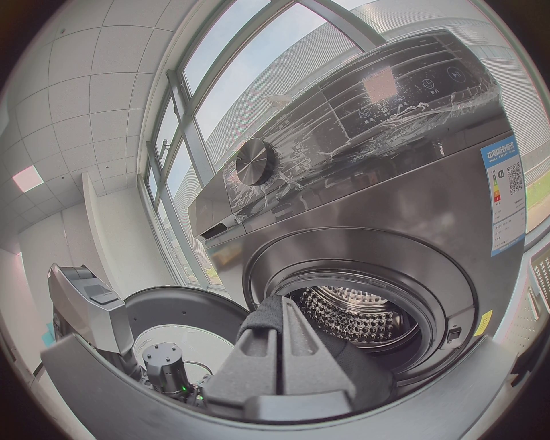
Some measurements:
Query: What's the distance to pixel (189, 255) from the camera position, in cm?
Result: 213.3 cm
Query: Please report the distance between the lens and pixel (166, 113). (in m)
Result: 1.520 m
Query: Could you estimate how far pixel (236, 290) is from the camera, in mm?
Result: 343 mm
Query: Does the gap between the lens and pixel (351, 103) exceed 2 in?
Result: yes
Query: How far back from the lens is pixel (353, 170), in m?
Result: 0.125 m
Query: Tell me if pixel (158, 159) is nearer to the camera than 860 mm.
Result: no
